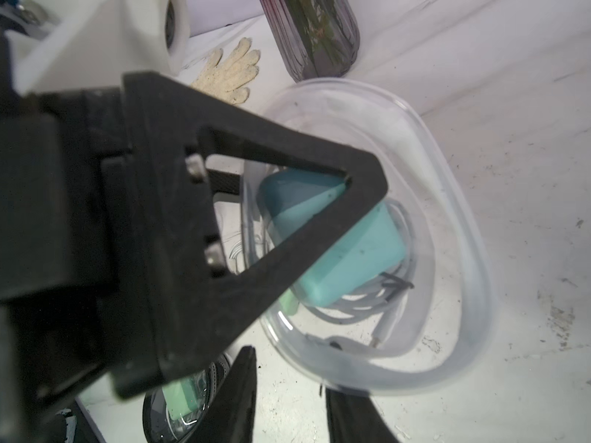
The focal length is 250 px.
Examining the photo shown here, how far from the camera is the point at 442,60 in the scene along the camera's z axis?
0.923 feet

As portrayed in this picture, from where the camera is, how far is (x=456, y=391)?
19.8cm

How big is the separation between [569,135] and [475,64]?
108 mm

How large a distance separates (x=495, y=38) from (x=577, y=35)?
0.060 metres

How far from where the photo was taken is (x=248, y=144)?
2.72 inches

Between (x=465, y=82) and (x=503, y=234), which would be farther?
(x=465, y=82)

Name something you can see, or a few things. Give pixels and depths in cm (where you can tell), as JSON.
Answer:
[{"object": "teal-blue adapter", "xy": [359, 249], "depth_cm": 9.1}, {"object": "coiled white cable", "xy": [359, 306]}, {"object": "open clear case", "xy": [447, 214]}]

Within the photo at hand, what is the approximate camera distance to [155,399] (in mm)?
282

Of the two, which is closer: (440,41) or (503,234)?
(503,234)

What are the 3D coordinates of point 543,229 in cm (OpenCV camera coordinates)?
(19.5, 0.5, 20.3)

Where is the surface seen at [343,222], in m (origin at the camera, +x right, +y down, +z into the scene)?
(0.015, 0.000, 0.077)

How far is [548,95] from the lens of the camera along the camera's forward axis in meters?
0.227

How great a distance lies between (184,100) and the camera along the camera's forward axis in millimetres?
59

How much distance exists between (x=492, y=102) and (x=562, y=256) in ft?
0.470

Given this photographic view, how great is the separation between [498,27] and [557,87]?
0.296 feet

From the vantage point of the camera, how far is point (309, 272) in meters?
0.086

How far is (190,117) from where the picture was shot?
0.194 feet

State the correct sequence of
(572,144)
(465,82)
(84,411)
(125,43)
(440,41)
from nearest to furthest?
(125,43) < (572,144) < (465,82) < (440,41) < (84,411)
